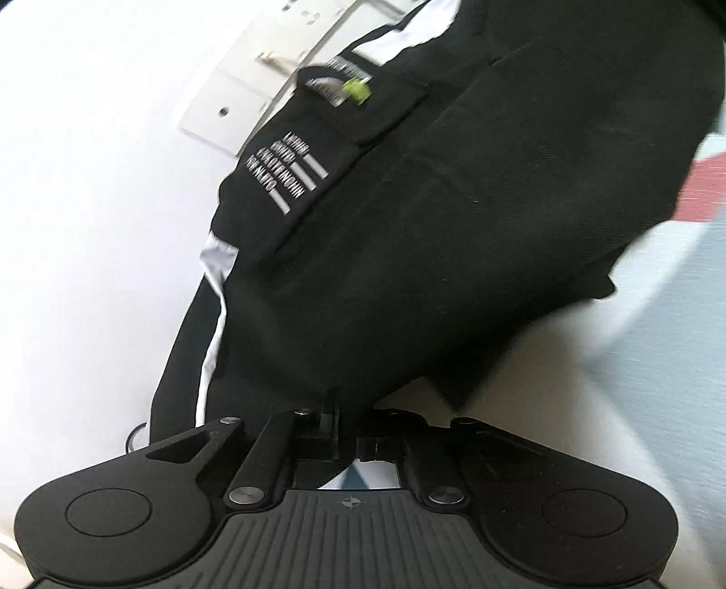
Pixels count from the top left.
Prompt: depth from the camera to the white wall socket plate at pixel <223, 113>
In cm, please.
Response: 38.4 centimetres

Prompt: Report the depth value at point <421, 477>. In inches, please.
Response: 2.4 inches

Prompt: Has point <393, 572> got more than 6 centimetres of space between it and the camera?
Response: no

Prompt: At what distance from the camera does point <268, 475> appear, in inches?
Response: 2.5 inches

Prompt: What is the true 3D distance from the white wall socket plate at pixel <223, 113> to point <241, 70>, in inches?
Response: 2.7 inches

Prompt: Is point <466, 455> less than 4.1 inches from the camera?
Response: yes

